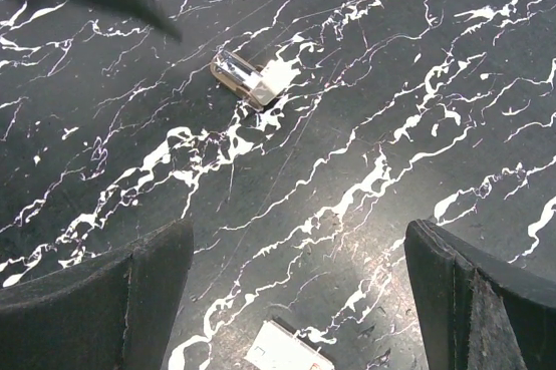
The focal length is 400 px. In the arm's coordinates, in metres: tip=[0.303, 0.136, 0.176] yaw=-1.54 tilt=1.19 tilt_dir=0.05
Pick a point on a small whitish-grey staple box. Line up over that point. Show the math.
Small whitish-grey staple box: at (276, 353)
Where the gripper would land: (316, 268)
Error right in the picture: about -0.027 m
Error up in the picture: about -0.059 m
Picture right, in the arm's axes = (cos(yaw), sin(yaw)) = (cos(-1.54), sin(-1.54)) = (0.031, -1.000)
Picture up, in the arm's axes = (-sin(yaw), cos(yaw)) = (1.000, 0.031)
Move = error right * picture right + error up * picture up = -0.027 * (0.031, -1.000) + (-0.059) * (1.000, 0.031) = (-0.060, 0.025) m
Target = tip + move = (0.303, 0.136) + (-0.060, 0.025) = (0.243, 0.161) m
Distance to move = sqrt((-0.060)^2 + 0.025^2) = 0.065 m
Lined up already (within 0.02 m)? 0.065 >= 0.02, so no
